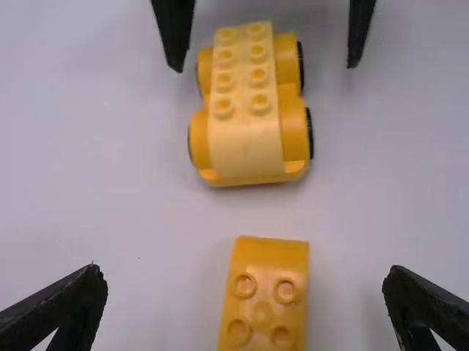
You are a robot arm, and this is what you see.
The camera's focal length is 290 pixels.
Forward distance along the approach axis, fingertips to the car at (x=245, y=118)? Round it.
5 centimetres.
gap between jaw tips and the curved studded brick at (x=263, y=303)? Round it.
Something like 2 centimetres.
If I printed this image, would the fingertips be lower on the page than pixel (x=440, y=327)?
No.
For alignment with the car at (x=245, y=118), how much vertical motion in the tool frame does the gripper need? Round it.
Target offset 4 centimetres up.
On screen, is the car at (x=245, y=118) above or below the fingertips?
In the shot, the car at (x=245, y=118) is above the fingertips.
